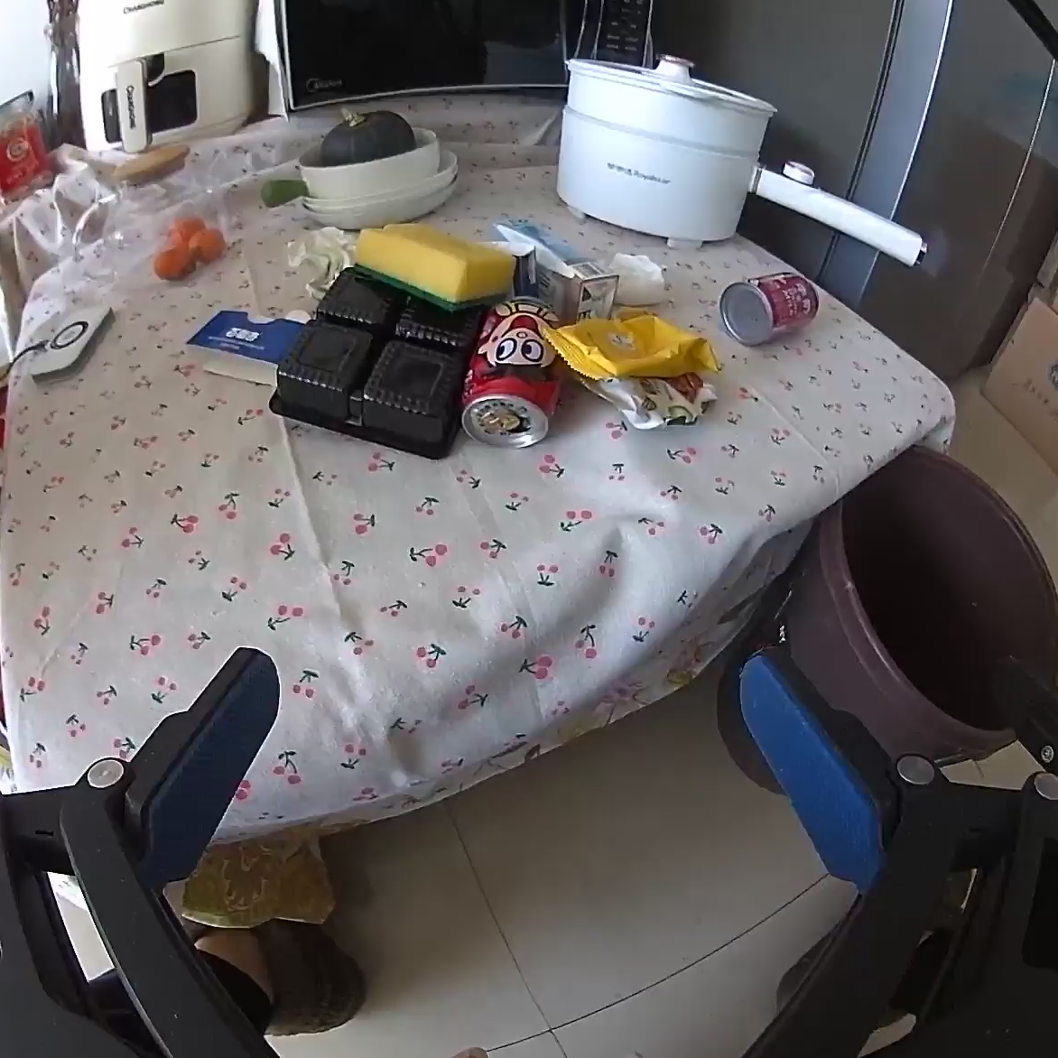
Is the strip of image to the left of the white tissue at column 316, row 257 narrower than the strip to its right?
yes
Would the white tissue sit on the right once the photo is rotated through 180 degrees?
yes
